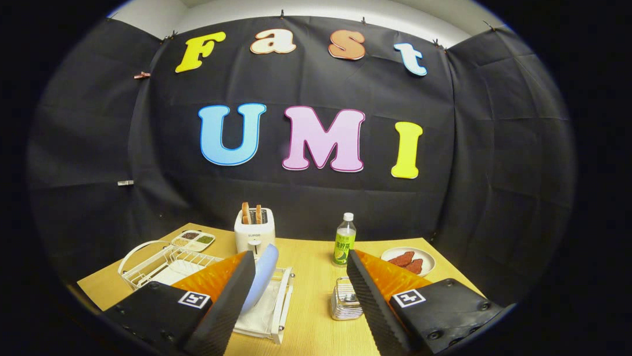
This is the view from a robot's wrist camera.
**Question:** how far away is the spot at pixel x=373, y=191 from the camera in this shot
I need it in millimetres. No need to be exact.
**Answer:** 816

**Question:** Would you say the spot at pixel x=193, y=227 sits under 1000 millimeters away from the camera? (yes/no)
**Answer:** yes

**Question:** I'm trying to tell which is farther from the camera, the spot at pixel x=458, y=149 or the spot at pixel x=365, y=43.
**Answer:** spot at pixel x=458, y=149

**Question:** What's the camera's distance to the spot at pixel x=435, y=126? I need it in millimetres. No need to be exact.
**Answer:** 827

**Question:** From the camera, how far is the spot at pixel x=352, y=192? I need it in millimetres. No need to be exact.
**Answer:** 802

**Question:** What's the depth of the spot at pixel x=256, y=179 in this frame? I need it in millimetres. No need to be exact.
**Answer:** 750

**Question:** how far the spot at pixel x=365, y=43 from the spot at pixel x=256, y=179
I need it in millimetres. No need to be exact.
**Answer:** 942

